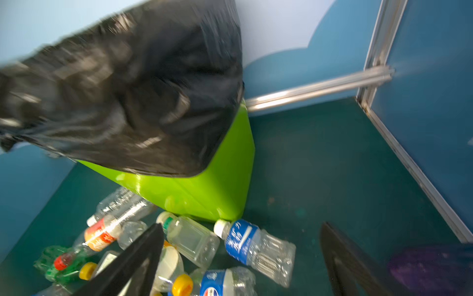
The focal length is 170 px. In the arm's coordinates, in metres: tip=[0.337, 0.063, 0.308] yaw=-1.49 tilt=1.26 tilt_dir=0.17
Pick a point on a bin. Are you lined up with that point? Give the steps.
Bin: at (204, 184)
Where the gripper would land if lowered straight down: (278, 282)
Offset right in the image ≈ -0.078 m
Offset up in the image ≈ 0.097 m
Image right, in the arm's axes = (cos(yaw), sin(yaw)) = (cos(-1.49), sin(-1.49)) = (0.081, -0.997)
Image up, in the arm's axes = (-sin(yaw), cos(yaw)) = (0.997, 0.081)
Move = offset right × image right + offset up × image up = -0.078 × (0.081, -0.997) + 0.097 × (0.997, 0.081) = (0.090, 0.086) m
New position = tip + move = (0.337, 0.063) + (0.090, 0.086) = (0.427, 0.149) m
Length of the move = √(0.090² + 0.086²) = 0.124 m
Lined up (within 0.02 m)? 0.124 ≥ 0.02, so no
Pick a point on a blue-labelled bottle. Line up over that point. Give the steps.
Blue-labelled bottle: at (253, 246)
Where the gripper would land if lowered straight down: (278, 282)
Offset right in the image ≈ -0.034 m
Offset up in the image ≈ 0.047 m
Image right, in the arm's axes = (cos(yaw), sin(yaw)) = (cos(-1.49), sin(-1.49)) = (0.081, -0.997)
Image up, in the arm's axes = (-sin(yaw), cos(yaw)) = (0.997, 0.081)
Move = offset right × image right + offset up × image up = -0.034 × (0.081, -0.997) + 0.047 × (0.997, 0.081) = (0.044, 0.038) m
New position = tip + move = (0.337, 0.063) + (0.044, 0.038) = (0.381, 0.101) m
Length of the move = √(0.044² + 0.038²) = 0.058 m
Lined up to begin with (within 0.02 m)? 0.058 ≥ 0.02, so no
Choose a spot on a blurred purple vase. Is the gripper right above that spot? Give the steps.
Blurred purple vase: at (430, 266)
Where the gripper would land if lowered straight down: (278, 282)
Offset right in the image ≈ 0.177 m
Offset up in the image ≈ 0.002 m
Image right, in the arm's axes = (cos(yaw), sin(yaw)) = (cos(-1.49), sin(-1.49)) = (0.081, -0.997)
Image up, in the arm's axes = (-sin(yaw), cos(yaw)) = (0.997, 0.081)
Move = offset right × image right + offset up × image up = 0.177 × (0.081, -0.997) + 0.002 × (0.997, 0.081) = (0.016, -0.176) m
New position = tip + move = (0.337, 0.063) + (0.016, -0.176) = (0.353, -0.113) m
Length of the move = √(0.016² + (-0.176)²) = 0.177 m
Lined up (within 0.02 m)? 0.177 ≥ 0.02, so no
